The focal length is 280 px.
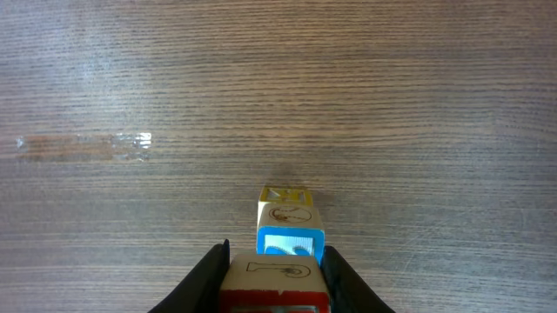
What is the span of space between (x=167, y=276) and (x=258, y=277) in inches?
5.85

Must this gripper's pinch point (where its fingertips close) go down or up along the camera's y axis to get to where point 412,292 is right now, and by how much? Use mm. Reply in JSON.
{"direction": "down", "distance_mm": 58}

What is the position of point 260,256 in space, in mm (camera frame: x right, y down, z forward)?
(-5, 31, 88)

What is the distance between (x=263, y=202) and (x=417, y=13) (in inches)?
5.51

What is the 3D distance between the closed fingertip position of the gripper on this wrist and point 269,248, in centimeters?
3.0

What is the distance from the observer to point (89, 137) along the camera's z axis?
7.17 inches

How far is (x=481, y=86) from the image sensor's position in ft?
0.547

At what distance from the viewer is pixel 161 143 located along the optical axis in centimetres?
18.1

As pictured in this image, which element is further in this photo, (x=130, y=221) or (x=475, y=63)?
(x=130, y=221)

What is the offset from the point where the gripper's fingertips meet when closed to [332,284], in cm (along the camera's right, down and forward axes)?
(1.5, -0.1, -2.1)

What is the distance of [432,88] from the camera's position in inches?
6.62

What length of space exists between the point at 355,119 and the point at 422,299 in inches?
5.17

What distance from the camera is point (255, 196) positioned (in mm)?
184

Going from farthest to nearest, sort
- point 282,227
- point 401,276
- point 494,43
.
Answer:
point 401,276 → point 494,43 → point 282,227

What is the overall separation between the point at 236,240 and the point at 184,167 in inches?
2.34

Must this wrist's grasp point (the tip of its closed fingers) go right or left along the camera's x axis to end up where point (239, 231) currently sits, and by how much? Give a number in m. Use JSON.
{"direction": "left", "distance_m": 0.024}

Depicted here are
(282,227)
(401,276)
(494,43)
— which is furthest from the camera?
(401,276)

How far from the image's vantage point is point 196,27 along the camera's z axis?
16.8cm

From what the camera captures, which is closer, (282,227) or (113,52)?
(282,227)

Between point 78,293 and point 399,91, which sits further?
point 78,293

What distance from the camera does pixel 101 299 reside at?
20.1 centimetres

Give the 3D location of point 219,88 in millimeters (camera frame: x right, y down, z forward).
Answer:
(-34, -42, 174)

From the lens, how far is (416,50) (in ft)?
0.543

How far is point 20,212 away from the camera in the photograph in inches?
7.59

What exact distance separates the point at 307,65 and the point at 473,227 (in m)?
0.148

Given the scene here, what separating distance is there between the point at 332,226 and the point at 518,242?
0.120m

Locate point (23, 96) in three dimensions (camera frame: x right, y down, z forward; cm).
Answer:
(-16.3, -3.8, 18.0)
